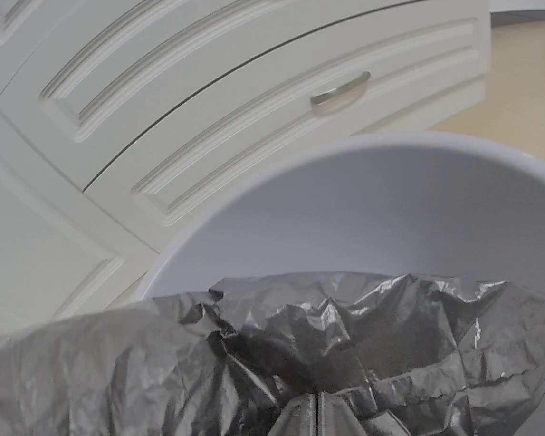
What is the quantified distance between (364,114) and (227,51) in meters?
0.243

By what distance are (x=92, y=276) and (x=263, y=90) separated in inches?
16.65

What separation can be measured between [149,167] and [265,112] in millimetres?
182

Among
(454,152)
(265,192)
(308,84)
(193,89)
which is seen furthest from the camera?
(308,84)

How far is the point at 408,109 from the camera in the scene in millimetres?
424

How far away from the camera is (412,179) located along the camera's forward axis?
10.5cm

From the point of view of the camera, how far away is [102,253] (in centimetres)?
38.6

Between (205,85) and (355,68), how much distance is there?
0.734 feet

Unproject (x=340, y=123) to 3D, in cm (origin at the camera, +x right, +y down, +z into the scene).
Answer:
(11.0, -16.2, 40.2)

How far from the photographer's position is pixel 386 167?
0.359 feet

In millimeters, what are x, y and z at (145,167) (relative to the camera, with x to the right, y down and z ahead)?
(-182, -76, 344)

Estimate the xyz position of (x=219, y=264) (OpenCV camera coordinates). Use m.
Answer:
(-0.030, 0.025, 0.136)

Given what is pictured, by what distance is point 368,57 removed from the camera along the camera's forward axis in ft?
1.135

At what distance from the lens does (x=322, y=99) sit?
367mm

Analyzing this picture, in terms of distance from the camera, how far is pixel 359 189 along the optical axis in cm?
12.2

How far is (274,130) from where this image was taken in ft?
1.247

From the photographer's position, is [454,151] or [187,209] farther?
[187,209]

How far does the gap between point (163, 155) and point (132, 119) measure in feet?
0.212

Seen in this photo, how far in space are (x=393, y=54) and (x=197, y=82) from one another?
0.305m

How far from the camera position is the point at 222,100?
330 mm

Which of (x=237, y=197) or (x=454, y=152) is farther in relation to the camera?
(x=237, y=197)

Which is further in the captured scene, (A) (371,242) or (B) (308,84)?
(B) (308,84)

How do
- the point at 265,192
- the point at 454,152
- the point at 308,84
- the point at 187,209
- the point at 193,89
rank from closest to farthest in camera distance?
1. the point at 454,152
2. the point at 265,192
3. the point at 193,89
4. the point at 308,84
5. the point at 187,209
